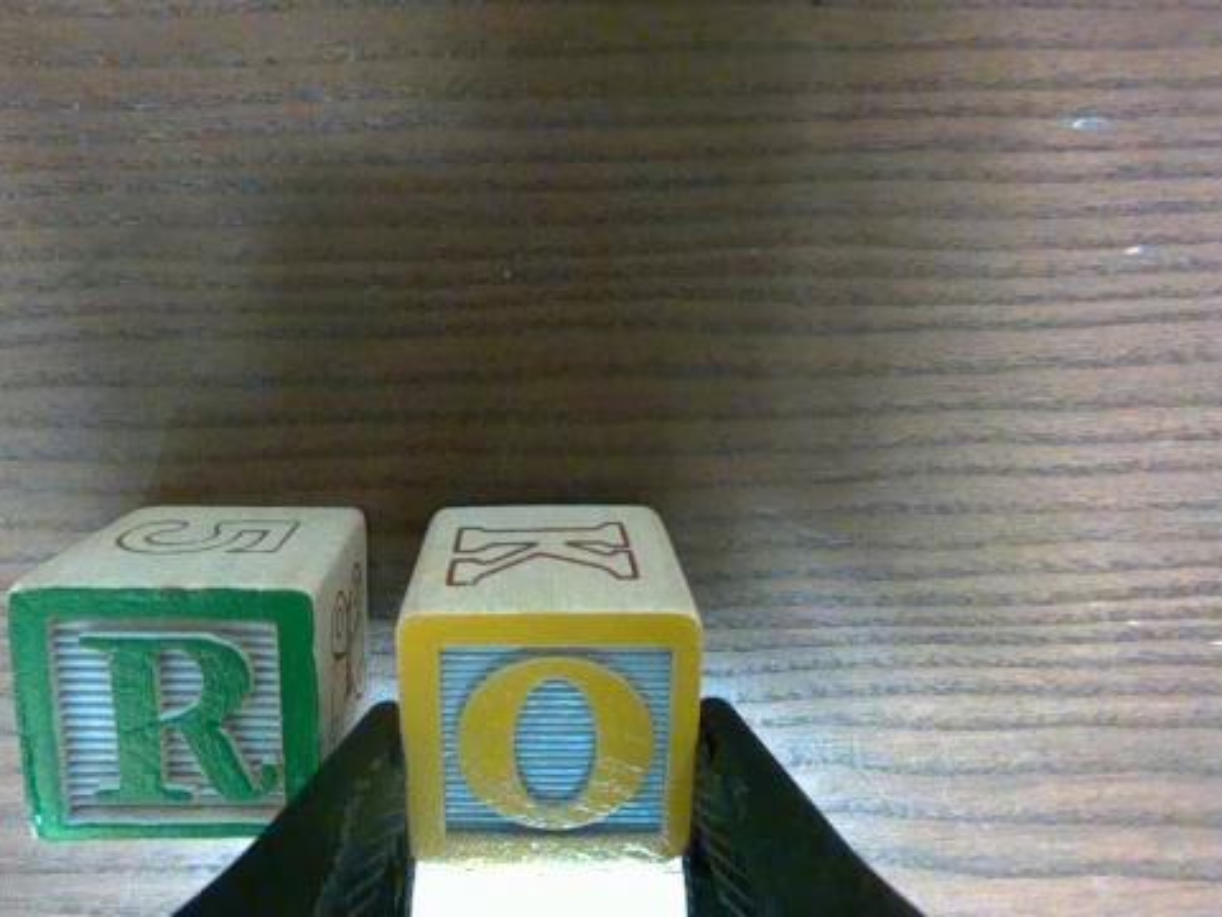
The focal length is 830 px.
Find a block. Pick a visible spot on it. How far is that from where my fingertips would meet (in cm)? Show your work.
Where the fingertips would meet: at (525, 752), depth ≈ 9.5 cm
Block: at (546, 627), depth ≈ 7.8 cm
Ahead = object depth - fingertip depth = 7.8 - 9.5 = -1.7 cm
Right of the fingertips ≈ 0.2 cm
Down from the fingertips ≈ -1.8 cm
Straight-line distance = √(ahead² + right² + down²) = √((-1.7)² + 0.2² + (-1.8)²) = 2.5 cm
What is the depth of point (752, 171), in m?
0.10
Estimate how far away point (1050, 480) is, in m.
0.11
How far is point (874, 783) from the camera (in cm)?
12.0
